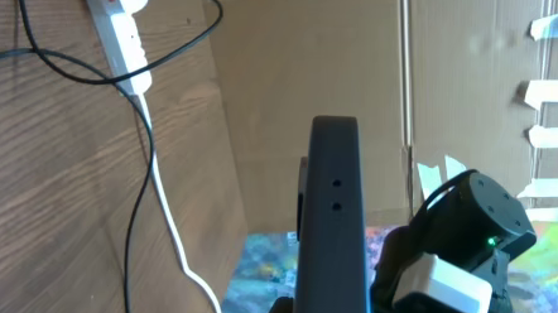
The point at (x=203, y=118) or the point at (x=5, y=99): which one is nearer the camera?
point at (x=5, y=99)
I want to know how far the point at (x=153, y=259) is from the camera. In centimetres, please. Leave out the unit.
60.2
Give me the depth of the point at (x=370, y=201). In centimetres, please. Leave out the unit.
104.4
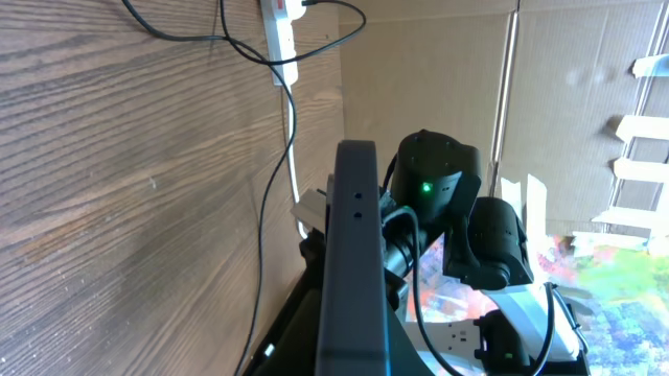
The point at (x=17, y=202) or the point at (x=84, y=112): which one is nearer the camera?
point at (x=17, y=202)
I want to know how far the point at (x=625, y=268) is from the camera. In centimetres, please. Leave out the unit.
96.2
Give me the depth of the point at (x=584, y=190). In centimetres, please. Leave out the unit.
91.3
